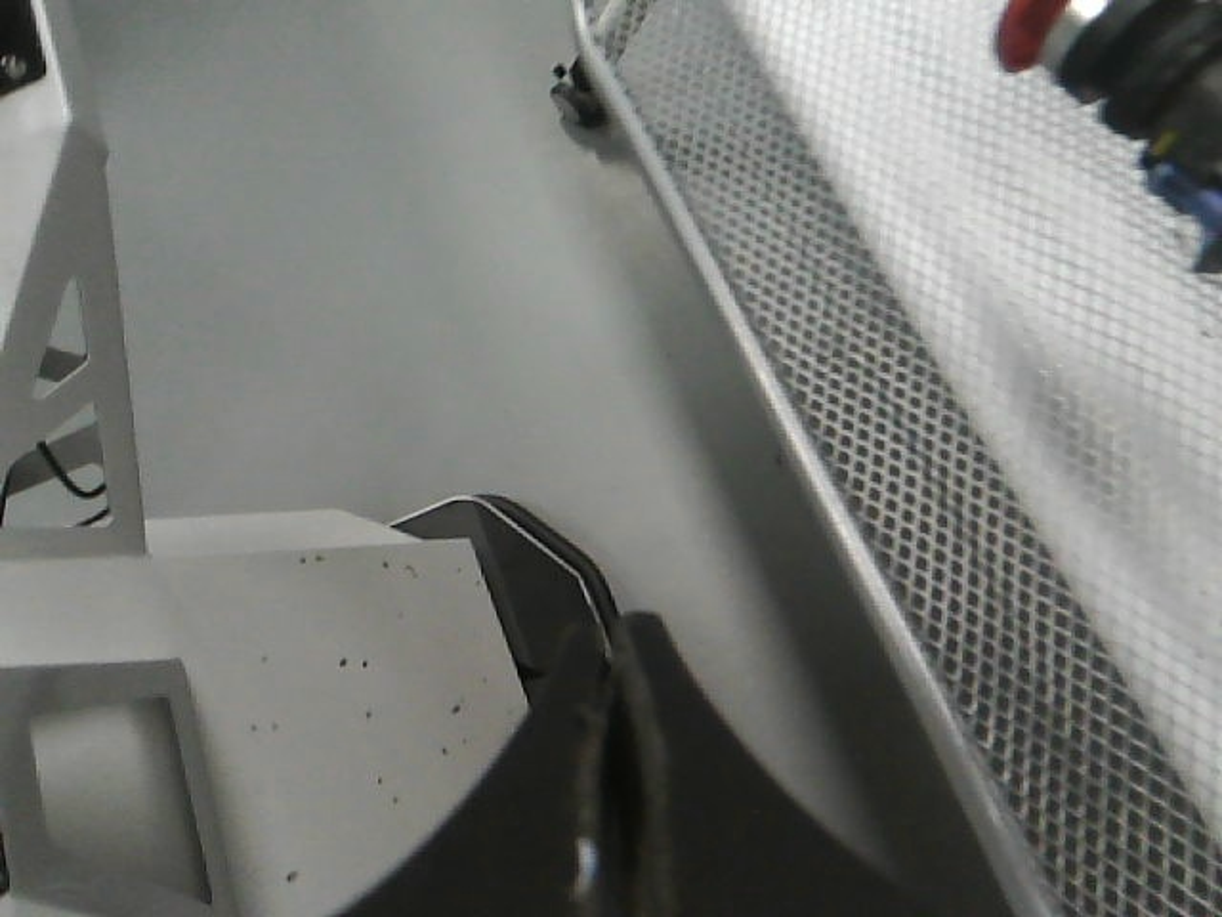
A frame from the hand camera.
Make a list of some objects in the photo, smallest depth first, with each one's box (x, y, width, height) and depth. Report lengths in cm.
black and red object: [997, 0, 225, 271], 16.8 cm
white mesh basket: [580, 0, 642, 917], 27.3 cm

